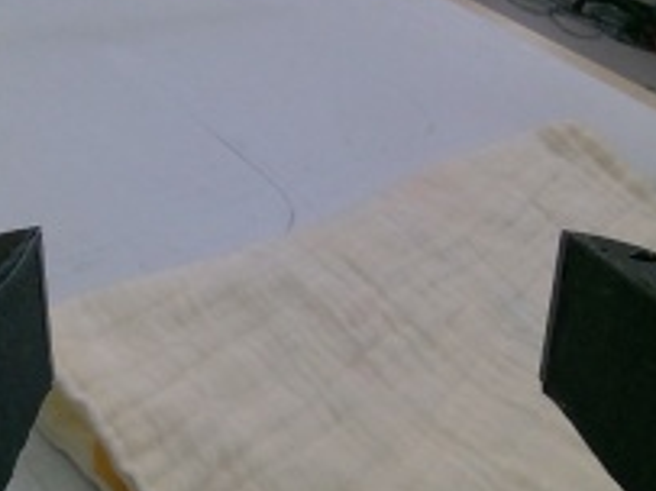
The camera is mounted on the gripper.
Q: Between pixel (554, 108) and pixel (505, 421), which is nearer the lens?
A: Pixel (505, 421).
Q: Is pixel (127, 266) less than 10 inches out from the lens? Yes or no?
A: Yes.
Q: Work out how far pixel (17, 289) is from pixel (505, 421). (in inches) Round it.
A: 7 inches.
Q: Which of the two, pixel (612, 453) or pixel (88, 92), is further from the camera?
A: Pixel (88, 92).
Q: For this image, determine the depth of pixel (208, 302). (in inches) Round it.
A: 8 inches.
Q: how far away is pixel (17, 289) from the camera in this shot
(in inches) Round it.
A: 3 inches.
